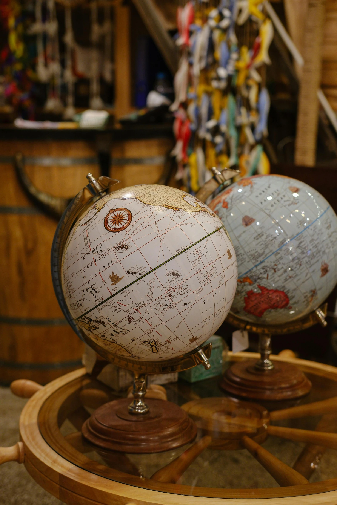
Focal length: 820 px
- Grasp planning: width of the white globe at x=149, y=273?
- Best guess: 1.0 feet.
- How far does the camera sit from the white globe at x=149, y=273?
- It's about 4.5 feet away.
